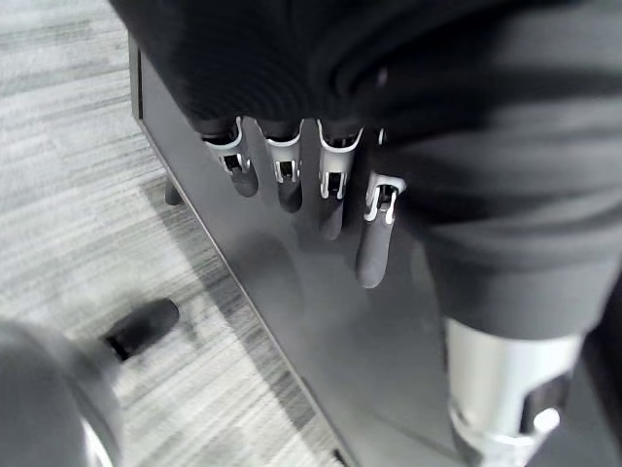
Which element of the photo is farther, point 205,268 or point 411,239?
point 205,268

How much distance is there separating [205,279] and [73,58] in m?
0.460

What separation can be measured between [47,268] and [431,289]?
1.925ft

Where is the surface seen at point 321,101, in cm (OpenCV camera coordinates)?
(0.1, -3.4, 6.8)

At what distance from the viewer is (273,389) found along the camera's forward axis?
2.040ft

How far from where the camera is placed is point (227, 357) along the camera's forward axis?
1.928ft

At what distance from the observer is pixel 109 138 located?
1.798ft

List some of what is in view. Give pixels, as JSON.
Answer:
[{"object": "dark cabinet", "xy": [291, 283]}]

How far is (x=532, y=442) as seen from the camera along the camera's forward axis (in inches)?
3.09

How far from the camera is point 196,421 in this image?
1.795 ft

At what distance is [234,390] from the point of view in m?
0.585

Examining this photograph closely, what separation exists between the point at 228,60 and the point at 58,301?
0.584m

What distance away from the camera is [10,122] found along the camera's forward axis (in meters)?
0.487

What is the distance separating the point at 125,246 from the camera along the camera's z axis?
0.534 metres

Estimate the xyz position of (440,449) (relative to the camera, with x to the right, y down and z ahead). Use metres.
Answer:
(0.087, 0.139, 0.217)

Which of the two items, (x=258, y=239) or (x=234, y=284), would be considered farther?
(x=234, y=284)

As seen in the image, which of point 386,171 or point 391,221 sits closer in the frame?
point 386,171

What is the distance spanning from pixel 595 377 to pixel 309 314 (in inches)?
7.43
